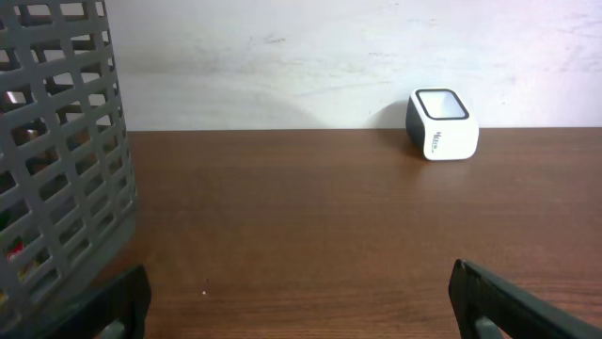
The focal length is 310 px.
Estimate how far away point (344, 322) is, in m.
0.26
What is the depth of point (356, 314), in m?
0.27
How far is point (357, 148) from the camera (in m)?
0.54
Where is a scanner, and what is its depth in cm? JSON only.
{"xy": [440, 124], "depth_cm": 47.9}
